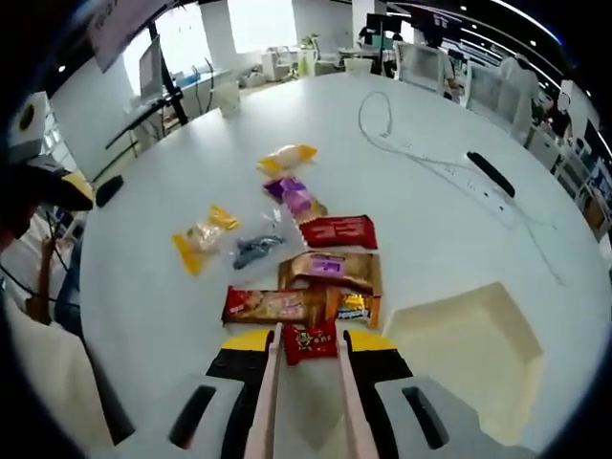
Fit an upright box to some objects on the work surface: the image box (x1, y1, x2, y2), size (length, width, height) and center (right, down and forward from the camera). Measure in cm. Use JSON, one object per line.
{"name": "brown snack bar", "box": [278, 251, 382, 296], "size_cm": [8.4, 3.4, 1.8], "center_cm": [2.0, 3.6, 16.1]}
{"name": "clear plastic snack packet", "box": [228, 206, 308, 286], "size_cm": [7.3, 5.1, 2.1], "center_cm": [-4.1, 1.6, 18.1]}
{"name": "clear plastic snack packet", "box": [172, 205, 240, 275], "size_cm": [7.3, 4.7, 1.8], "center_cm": [-10.6, 0.7, 19.6]}
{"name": "purple snack packet", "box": [264, 176, 327, 224], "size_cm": [7.5, 3.1, 2.2], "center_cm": [-1.3, -3.1, 21.2]}

